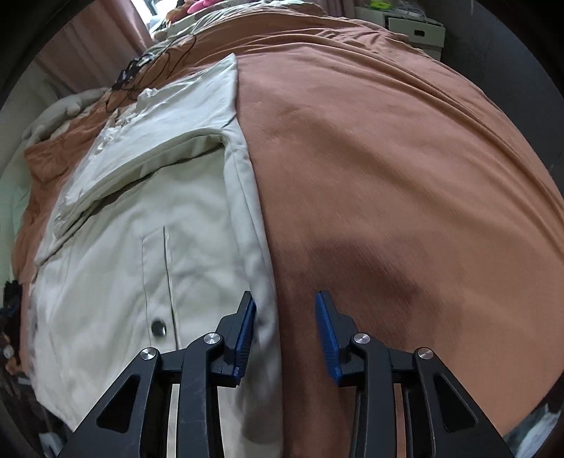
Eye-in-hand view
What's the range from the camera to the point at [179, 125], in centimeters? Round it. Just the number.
24
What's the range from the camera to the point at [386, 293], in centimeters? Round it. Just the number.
11
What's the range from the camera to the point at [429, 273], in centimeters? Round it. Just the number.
10
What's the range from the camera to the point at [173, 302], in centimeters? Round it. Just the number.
13
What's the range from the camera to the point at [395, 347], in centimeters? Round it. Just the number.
9
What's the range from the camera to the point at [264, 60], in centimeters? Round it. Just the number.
28
